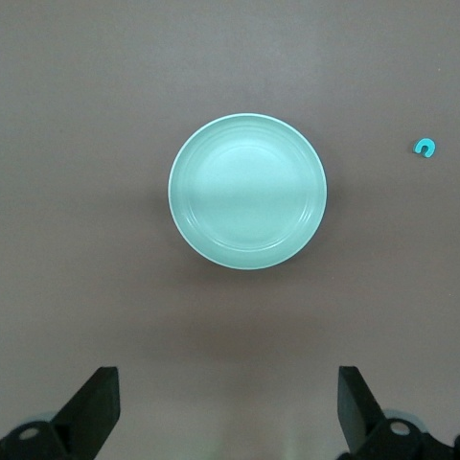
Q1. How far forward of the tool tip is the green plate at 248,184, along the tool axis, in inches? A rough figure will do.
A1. It's 13 inches.

